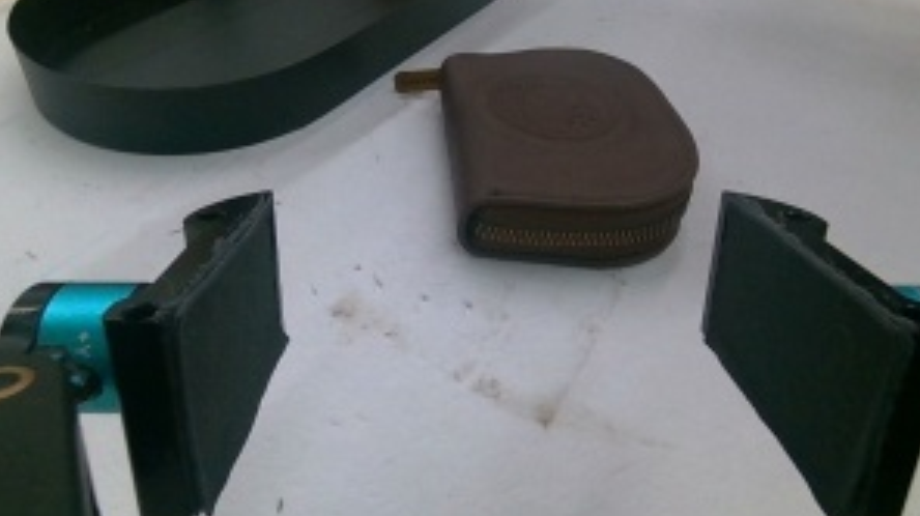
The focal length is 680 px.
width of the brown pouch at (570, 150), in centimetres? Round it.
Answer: 9 centimetres.
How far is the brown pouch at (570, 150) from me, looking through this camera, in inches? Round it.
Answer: 9 inches.
